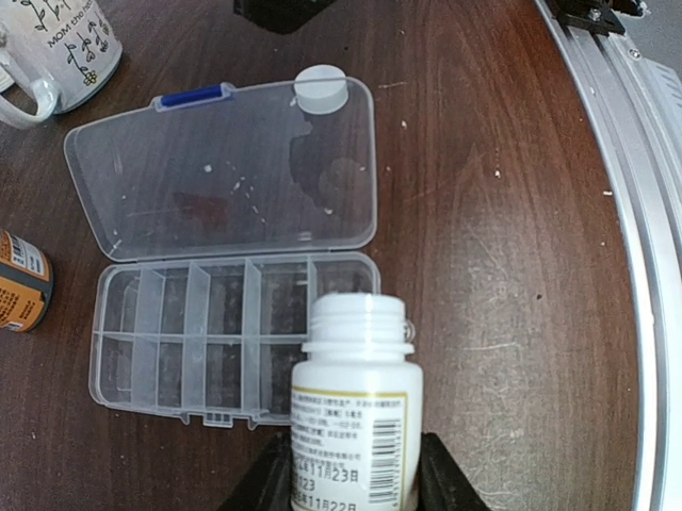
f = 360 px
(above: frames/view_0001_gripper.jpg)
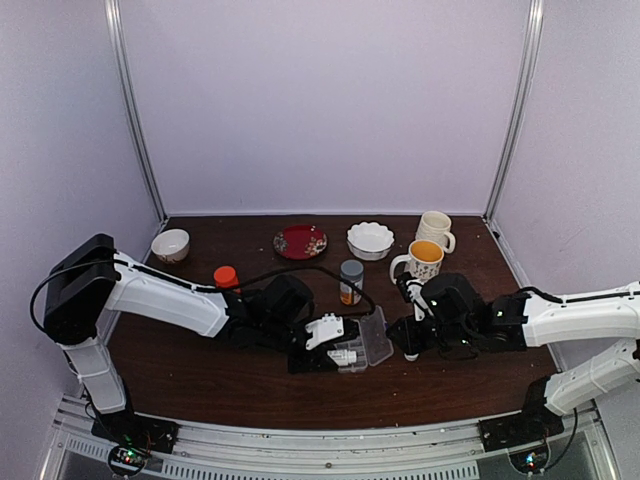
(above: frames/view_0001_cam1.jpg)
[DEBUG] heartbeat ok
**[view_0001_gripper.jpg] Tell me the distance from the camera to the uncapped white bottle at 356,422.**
71 mm

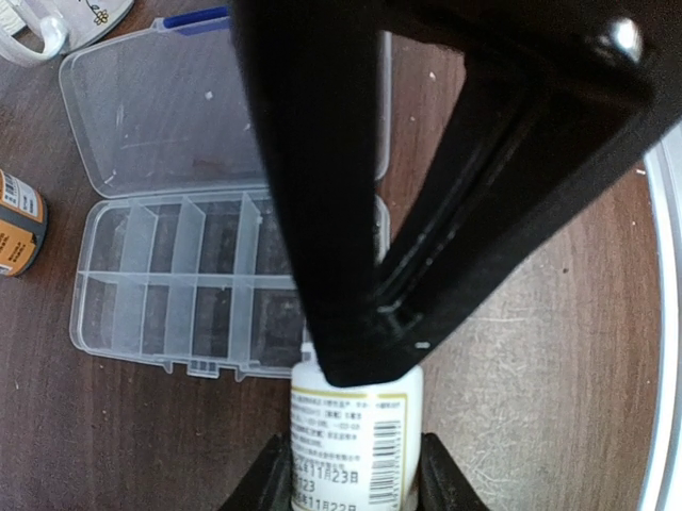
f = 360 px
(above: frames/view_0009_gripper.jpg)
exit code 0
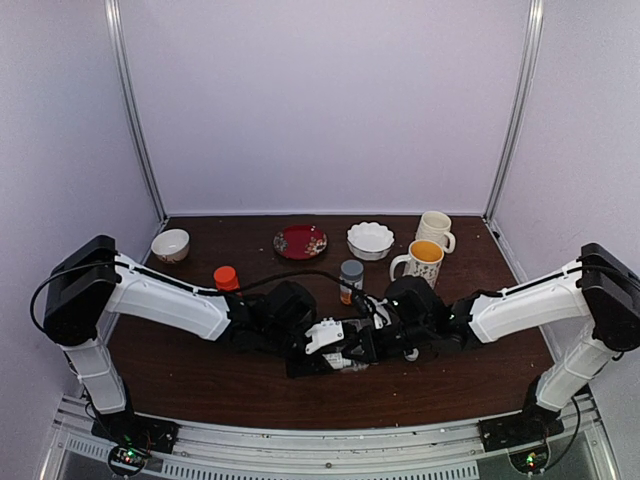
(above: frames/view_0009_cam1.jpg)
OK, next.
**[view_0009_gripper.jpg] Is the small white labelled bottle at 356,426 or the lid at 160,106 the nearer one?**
the small white labelled bottle

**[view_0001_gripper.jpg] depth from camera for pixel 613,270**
147 mm

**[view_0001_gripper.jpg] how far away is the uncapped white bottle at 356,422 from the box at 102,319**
139 mm

